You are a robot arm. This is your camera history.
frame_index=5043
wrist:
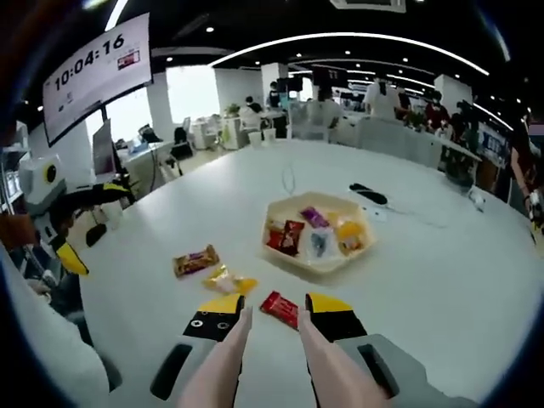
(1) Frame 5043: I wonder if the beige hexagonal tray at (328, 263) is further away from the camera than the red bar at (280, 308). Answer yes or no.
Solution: Yes.
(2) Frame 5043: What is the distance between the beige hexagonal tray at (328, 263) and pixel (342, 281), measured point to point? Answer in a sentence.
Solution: The 3D distance between the beige hexagonal tray at (328, 263) and pixel (342, 281) comes to 0.039 meters.
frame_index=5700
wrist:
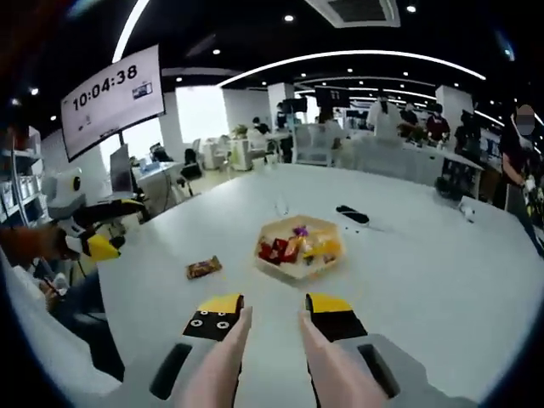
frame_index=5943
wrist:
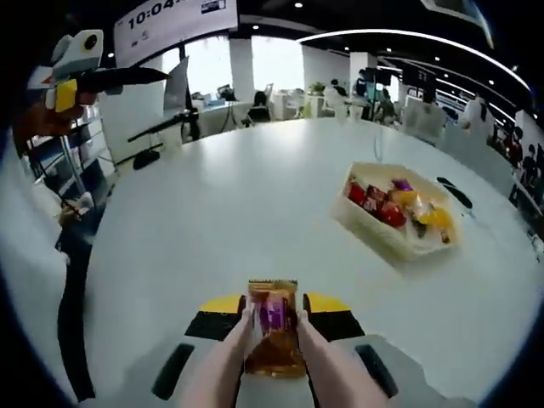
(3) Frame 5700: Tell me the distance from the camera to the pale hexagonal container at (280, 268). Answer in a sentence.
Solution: The distance from the camera to the pale hexagonal container at (280, 268) comes out to 0.352 meters.
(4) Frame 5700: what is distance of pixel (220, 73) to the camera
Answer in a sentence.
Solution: The picture puts pixel (220, 73) at a depth of 3.769 meters.
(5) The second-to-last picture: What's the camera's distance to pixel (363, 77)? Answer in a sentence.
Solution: The z-distance from the camera to pixel (363, 77) is 3.855 meters.
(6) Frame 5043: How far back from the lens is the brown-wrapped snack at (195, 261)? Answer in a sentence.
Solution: The brown-wrapped snack at (195, 261) lies at roughly 0.276 meters from the camera.
